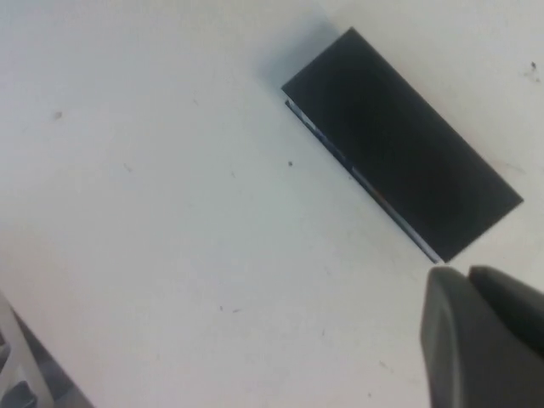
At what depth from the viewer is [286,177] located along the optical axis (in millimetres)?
405

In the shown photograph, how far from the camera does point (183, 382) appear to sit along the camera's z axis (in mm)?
399

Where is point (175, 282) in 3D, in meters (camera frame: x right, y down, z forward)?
(-0.075, 0.054, 0.410)

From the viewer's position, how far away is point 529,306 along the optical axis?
3.70 inches

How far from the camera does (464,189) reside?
35.1cm

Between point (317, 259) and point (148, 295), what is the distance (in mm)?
138

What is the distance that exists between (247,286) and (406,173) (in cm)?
14.6

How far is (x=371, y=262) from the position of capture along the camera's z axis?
388 millimetres

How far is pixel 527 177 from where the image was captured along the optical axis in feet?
1.24

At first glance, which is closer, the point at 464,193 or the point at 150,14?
the point at 464,193

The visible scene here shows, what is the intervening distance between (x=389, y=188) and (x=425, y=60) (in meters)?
0.11

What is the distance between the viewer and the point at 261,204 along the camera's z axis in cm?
40.6

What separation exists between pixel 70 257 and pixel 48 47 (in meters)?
0.18

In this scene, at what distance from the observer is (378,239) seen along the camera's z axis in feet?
1.28

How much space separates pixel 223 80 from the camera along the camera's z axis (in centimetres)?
42.3

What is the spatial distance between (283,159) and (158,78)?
0.13 meters

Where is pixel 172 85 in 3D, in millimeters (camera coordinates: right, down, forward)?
(-81, -108, 430)

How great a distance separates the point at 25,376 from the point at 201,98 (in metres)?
0.26

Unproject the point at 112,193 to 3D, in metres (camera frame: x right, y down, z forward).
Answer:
(-0.130, -0.018, 0.427)
